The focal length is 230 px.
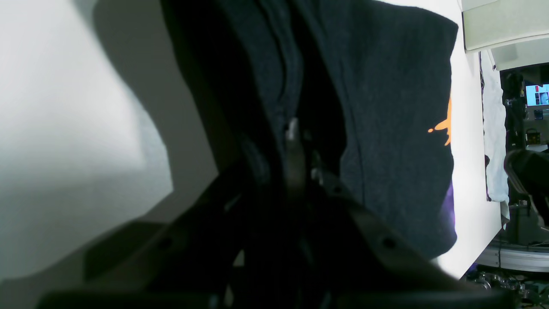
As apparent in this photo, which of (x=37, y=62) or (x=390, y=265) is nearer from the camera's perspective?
(x=390, y=265)

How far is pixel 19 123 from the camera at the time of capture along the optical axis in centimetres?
6.9

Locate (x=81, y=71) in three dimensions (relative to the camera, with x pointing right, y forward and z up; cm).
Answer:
(-6.9, 8.0, 3.0)

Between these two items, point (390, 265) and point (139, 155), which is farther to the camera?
point (139, 155)

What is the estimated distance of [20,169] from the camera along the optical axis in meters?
0.068

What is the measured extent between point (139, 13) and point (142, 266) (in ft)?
0.309

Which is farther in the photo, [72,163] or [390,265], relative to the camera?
[72,163]

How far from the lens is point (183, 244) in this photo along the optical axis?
6.0 cm

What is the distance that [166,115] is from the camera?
0.097 metres

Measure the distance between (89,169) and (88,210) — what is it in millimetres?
14

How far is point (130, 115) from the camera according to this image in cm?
8.9

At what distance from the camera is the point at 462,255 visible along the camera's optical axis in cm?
36.9

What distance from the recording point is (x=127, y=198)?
0.087 m

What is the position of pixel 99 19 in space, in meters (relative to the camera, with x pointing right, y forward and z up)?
(-0.066, 0.084, 0.050)

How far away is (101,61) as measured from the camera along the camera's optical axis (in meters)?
0.084

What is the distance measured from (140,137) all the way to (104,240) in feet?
0.128

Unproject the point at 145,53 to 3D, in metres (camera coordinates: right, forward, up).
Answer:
(-0.054, 0.093, 0.041)

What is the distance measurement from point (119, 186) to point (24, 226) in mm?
27

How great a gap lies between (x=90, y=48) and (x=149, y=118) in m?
0.030

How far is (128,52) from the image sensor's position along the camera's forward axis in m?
0.089
